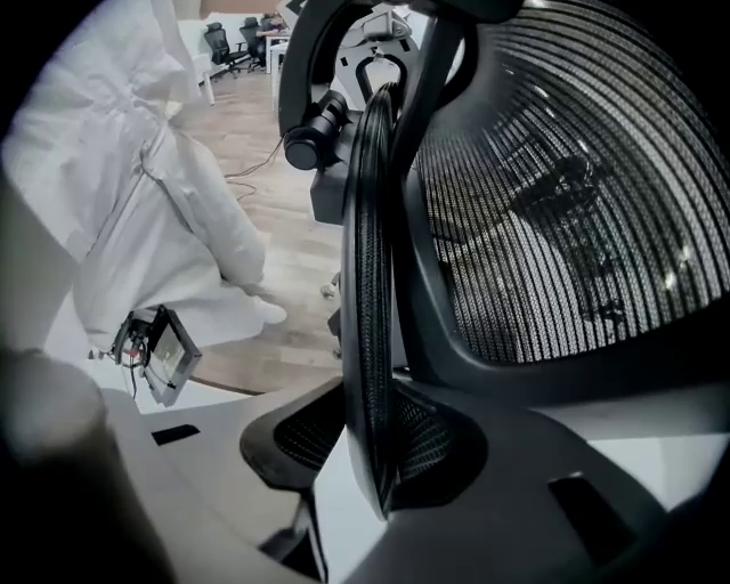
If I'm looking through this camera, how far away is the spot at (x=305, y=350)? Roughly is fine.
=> Around 940 mm.
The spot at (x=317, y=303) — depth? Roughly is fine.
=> The camera is 1020 mm from the spot at (x=317, y=303).
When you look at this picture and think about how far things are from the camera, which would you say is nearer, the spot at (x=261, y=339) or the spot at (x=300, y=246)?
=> It's the spot at (x=261, y=339).
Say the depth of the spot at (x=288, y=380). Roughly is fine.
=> Somewhere near 874 mm.
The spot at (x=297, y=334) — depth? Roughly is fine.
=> Maybe 948 mm.
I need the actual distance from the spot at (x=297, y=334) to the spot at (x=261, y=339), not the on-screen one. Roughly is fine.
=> Approximately 210 mm.
